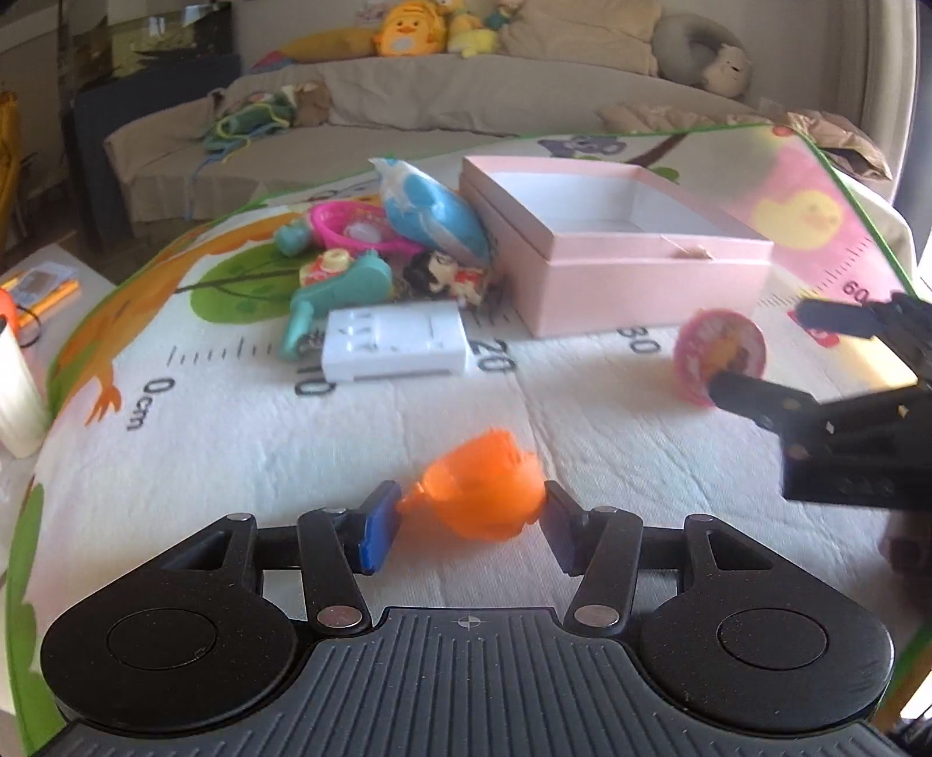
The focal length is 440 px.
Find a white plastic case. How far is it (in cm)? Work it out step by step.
Pixel: (396, 344)
Edge pixels: (323, 347), (467, 335)
Size in pixels = √((467 - 323)² + (347 - 335)²) = 144 px
True size ≈ 7.6 cm
Distance from the camera = focal length · true size / size in pixels = 440 · 7.6 / 144 = 23.2 cm
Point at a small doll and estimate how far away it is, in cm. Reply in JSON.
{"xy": [446, 277], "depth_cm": 26.3}
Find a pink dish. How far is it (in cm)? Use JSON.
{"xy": [350, 225], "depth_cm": 32.5}
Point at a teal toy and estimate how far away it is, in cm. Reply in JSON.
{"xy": [344, 292], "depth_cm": 25.2}
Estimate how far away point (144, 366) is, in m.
0.222
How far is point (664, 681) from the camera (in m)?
0.044
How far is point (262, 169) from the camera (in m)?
0.954
